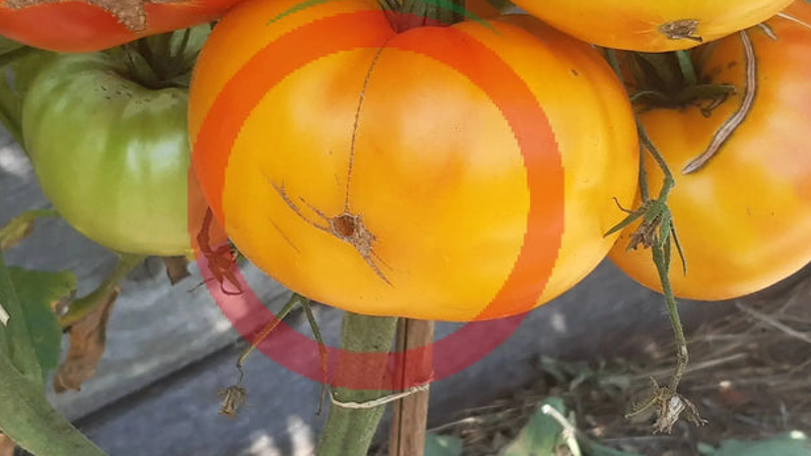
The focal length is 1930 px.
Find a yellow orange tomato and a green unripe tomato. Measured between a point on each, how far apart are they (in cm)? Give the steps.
Yellow orange tomato: pixel (410, 152), depth ≈ 39.1 cm
Green unripe tomato: pixel (110, 150), depth ≈ 51.7 cm
Difference in the image plane ≈ 7.9 cm
Depth difference = 51.7 − 39.1 = 12.6 cm
Distance = √(difference in the image plane² + depth difference²) = √(7.9² + 12.6²) = 14.9 cm
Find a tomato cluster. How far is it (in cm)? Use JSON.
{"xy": [356, 54], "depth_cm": 40.0}
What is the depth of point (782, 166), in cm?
44.2
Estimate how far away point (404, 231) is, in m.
0.397
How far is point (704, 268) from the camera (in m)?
0.457
